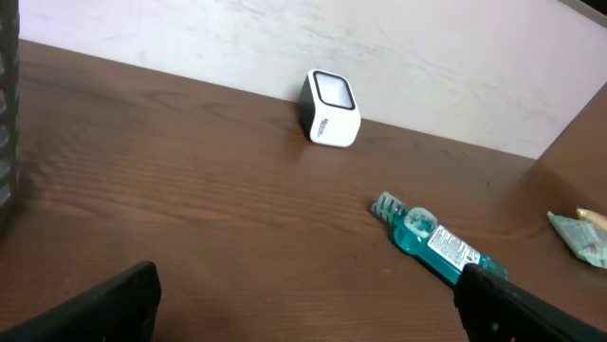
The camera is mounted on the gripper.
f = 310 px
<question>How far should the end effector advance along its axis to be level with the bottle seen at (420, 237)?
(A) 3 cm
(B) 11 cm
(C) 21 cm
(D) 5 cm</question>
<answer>C</answer>
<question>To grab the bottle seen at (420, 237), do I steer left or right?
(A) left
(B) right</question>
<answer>B</answer>
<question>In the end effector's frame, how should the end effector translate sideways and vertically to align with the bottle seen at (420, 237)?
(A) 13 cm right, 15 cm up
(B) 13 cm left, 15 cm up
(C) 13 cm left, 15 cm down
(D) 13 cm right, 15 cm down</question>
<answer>D</answer>
